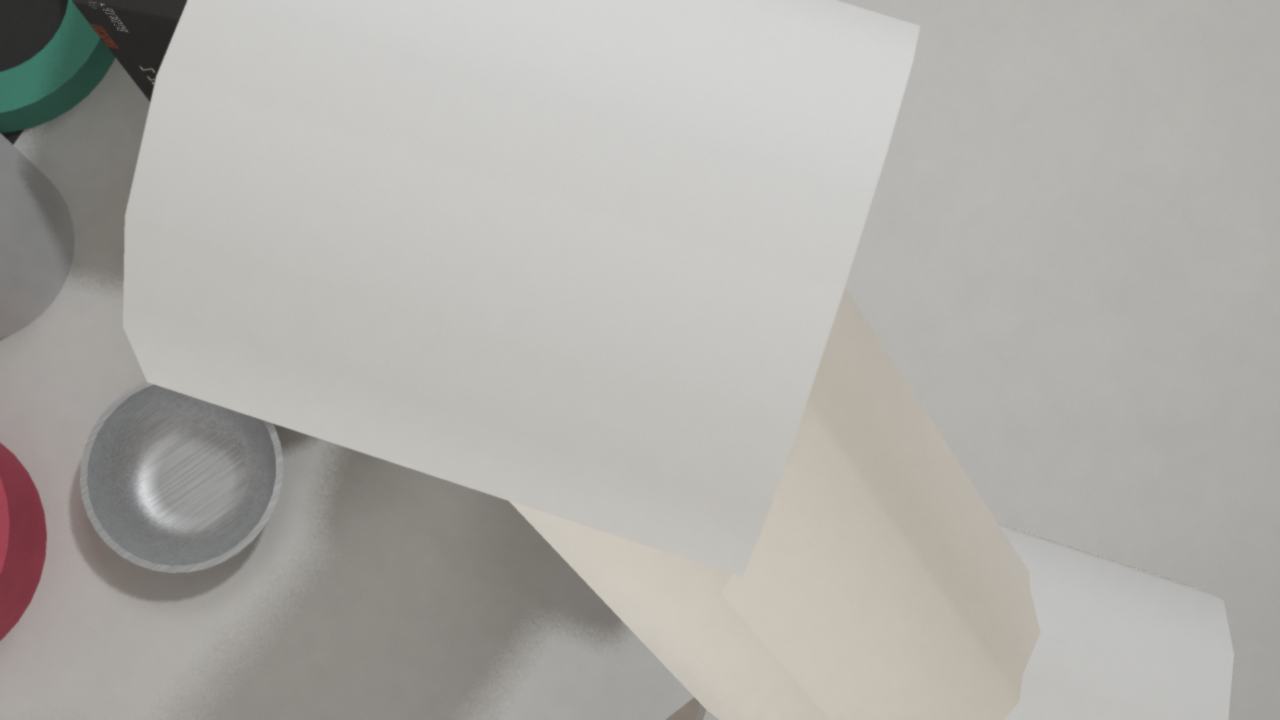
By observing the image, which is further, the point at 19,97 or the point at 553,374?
the point at 19,97

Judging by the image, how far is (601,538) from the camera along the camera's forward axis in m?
0.349

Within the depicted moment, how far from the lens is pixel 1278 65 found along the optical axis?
2.712 ft

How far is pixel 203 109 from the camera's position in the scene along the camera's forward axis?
11.36 inches

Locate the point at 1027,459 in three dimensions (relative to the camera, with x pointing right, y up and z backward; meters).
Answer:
(0.172, -0.044, -0.789)

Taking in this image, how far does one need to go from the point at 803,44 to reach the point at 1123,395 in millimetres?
534

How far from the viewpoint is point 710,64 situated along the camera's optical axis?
0.293 meters

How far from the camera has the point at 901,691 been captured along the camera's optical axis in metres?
0.388

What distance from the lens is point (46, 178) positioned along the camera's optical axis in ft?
2.620

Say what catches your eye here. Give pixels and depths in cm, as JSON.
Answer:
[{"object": "bowl", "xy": [179, 479], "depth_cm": 78.1}]

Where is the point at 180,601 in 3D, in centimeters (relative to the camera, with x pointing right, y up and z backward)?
(-20.1, -10.5, -77.5)

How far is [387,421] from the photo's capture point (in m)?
0.310

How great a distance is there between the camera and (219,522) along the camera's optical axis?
2.551ft

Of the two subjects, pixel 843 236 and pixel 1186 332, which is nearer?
pixel 843 236

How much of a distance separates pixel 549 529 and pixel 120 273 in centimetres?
50.0

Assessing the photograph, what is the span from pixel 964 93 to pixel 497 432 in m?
0.566

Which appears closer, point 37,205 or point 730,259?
point 730,259

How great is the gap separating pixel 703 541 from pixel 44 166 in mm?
589
